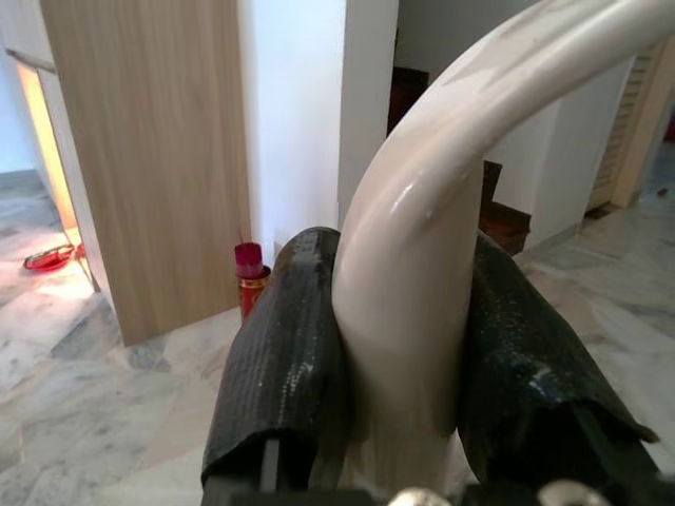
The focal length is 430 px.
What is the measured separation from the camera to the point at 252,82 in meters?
1.15

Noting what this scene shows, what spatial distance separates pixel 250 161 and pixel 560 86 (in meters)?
1.24

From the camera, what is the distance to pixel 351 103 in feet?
2.99

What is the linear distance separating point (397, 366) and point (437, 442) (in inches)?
0.73

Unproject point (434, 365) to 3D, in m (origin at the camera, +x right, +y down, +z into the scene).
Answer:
(0.014, 0.017, 0.062)

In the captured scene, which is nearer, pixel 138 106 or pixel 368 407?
pixel 368 407

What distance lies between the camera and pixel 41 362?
121.8cm

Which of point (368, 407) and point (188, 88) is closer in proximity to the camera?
point (368, 407)

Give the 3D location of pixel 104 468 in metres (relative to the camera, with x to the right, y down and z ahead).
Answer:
(-0.509, 0.486, 0.934)

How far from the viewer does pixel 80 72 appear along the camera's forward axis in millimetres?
945

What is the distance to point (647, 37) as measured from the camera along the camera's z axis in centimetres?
8.0

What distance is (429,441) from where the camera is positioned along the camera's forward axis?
0.07m

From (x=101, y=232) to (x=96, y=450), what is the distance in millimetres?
525

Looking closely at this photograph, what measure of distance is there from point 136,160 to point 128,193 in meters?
0.09

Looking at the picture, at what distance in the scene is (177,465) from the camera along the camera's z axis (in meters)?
0.94

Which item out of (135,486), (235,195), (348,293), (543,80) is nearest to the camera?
(348,293)

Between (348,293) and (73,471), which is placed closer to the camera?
(348,293)

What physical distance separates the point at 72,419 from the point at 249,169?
0.80 m

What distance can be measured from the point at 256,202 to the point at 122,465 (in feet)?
2.47

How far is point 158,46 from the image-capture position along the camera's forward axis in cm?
101.4

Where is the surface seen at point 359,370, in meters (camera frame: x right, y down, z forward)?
(0.003, 0.018, 0.064)

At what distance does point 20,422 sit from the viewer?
103.6cm

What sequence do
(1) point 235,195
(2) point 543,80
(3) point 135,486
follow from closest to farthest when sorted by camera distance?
(2) point 543,80 < (3) point 135,486 < (1) point 235,195
